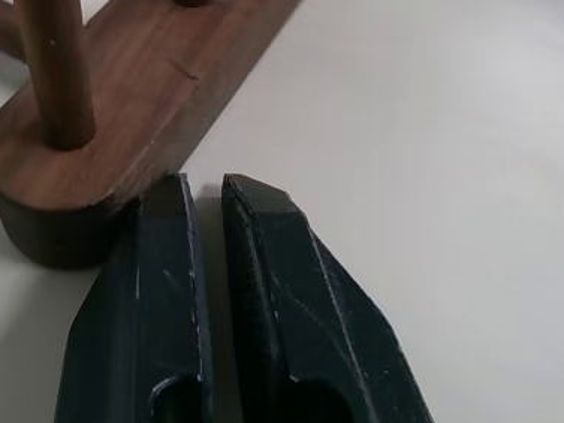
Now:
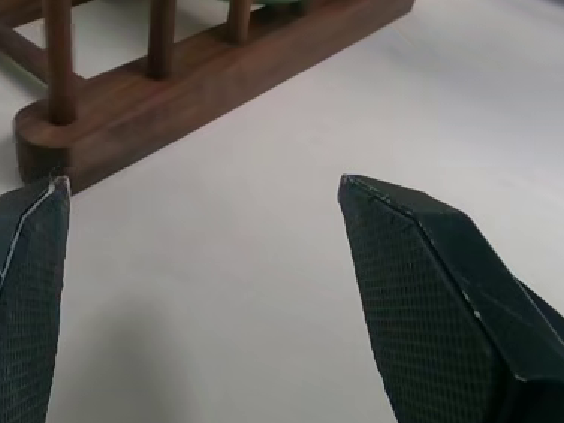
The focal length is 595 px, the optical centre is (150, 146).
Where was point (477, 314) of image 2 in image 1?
on the gripper
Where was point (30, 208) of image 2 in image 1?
on the gripper
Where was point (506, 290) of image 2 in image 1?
on the gripper
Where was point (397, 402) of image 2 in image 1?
on the gripper
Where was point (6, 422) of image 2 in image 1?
on the gripper
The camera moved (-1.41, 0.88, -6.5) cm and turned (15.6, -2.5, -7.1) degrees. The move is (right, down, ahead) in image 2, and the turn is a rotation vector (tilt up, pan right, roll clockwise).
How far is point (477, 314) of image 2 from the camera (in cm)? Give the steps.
Match in image 1: it moves with the camera, so can't triangulate
Depth by eye ~ 6.4 cm
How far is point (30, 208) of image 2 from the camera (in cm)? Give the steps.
Match in image 1: it moves with the camera, so can't triangulate
Depth by eye ~ 8.5 cm
